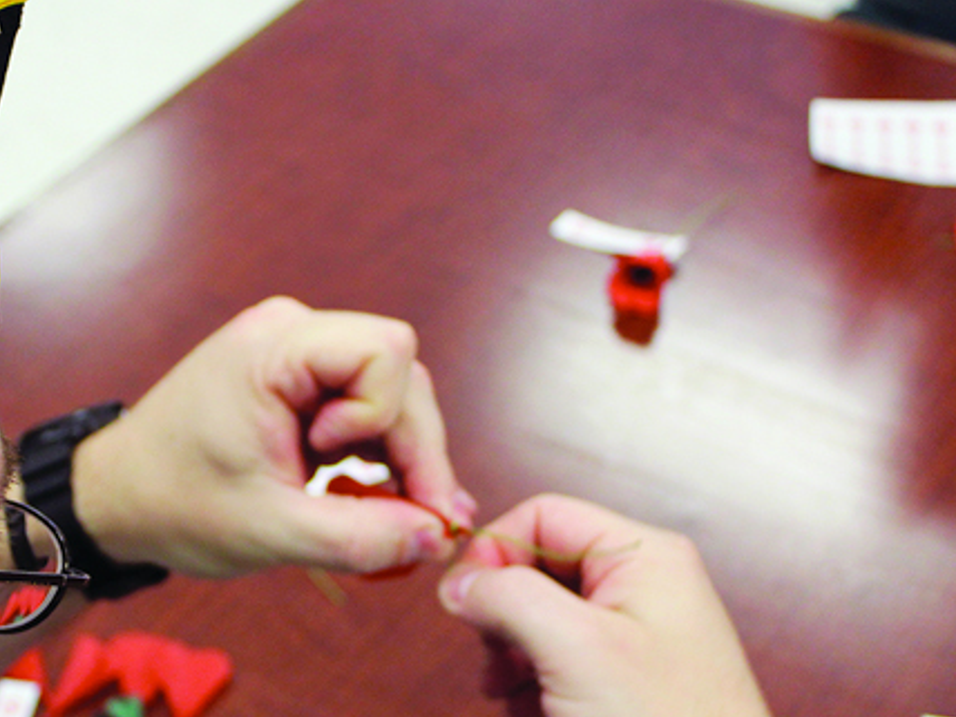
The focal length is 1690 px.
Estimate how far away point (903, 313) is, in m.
0.553
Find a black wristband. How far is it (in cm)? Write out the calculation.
Pixel: (59, 499)
Edge pixels: (45, 423), (115, 597)
Span in the image = sqrt((115 - 45)^2 + (597 - 423)^2) = 188 px
Real span ≈ 5.5 cm
Distance from the camera = focal length * real span / span in the image = 1690 * 5.5 / 188 = 49.4 cm
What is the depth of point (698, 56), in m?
0.665
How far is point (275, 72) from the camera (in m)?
0.680
